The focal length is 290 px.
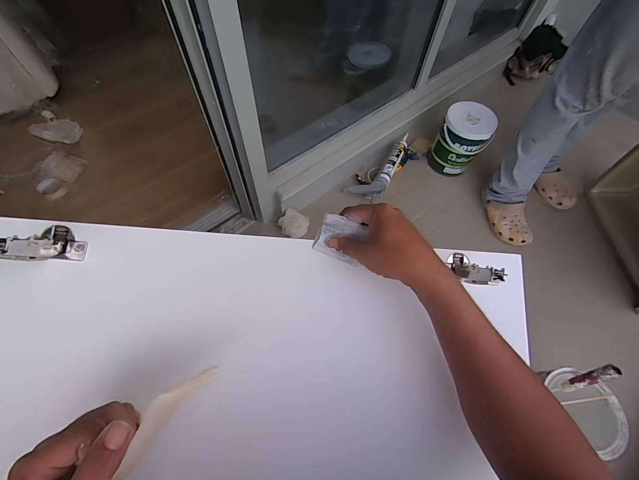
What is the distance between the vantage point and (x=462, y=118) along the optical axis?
3.354 ft

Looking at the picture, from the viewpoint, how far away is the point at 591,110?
29.63 inches

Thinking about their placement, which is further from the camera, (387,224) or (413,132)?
(413,132)

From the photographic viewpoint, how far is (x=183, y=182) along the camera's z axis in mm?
1073

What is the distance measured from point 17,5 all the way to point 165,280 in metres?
1.225

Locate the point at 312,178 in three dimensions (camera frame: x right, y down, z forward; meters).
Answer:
(-0.024, -0.210, 0.993)

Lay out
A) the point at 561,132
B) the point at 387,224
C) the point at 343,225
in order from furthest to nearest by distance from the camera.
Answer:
1. the point at 561,132
2. the point at 343,225
3. the point at 387,224

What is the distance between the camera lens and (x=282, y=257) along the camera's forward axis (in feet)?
1.580

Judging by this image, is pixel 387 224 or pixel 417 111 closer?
pixel 387 224

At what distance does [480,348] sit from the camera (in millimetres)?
283

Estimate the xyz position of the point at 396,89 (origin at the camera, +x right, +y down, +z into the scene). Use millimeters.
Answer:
(292, -567, 1098)

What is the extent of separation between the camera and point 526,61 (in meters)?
1.383

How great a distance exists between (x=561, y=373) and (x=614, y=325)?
0.436 m

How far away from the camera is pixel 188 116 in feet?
3.972

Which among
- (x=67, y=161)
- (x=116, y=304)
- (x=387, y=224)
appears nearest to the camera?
(x=387, y=224)

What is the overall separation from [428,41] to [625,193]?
0.984 meters

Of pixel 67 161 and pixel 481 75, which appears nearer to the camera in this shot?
pixel 67 161

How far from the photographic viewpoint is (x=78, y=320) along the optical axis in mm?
380

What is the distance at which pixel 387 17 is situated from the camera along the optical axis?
1274 millimetres

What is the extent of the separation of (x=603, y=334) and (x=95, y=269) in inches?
51.17

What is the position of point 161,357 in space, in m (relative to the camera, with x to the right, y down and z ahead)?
(-0.235, 0.174, 0.432)

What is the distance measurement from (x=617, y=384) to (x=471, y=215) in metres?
0.621

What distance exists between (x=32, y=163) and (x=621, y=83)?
6.042 feet
